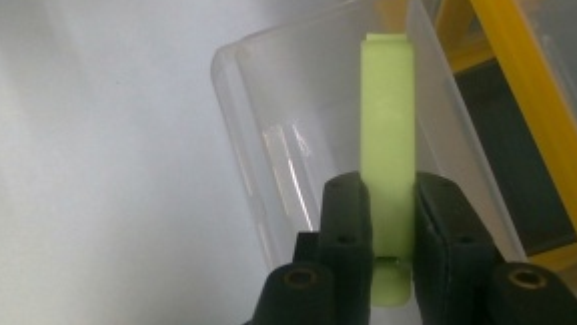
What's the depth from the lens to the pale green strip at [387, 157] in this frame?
approx. 86 mm

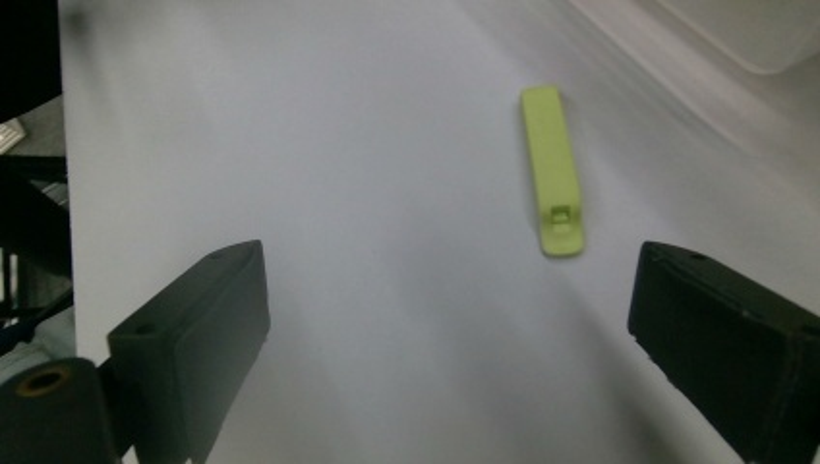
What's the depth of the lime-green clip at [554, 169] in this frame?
approx. 139 mm

